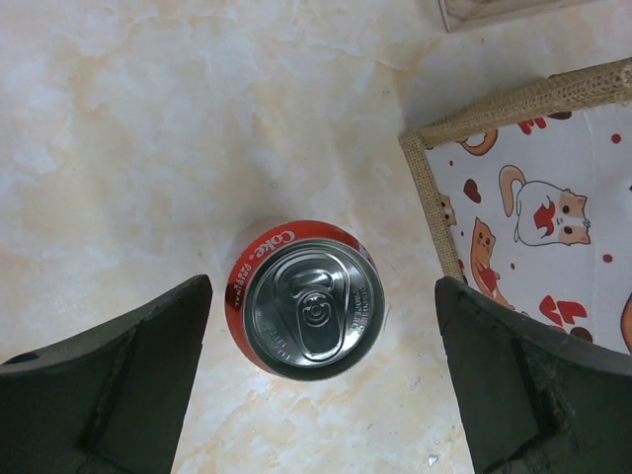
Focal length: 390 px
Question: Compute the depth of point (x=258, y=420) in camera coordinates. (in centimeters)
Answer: 26 centimetres.

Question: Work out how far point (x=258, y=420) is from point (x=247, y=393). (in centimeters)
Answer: 2 centimetres.

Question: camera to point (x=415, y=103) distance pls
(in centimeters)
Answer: 27 centimetres.

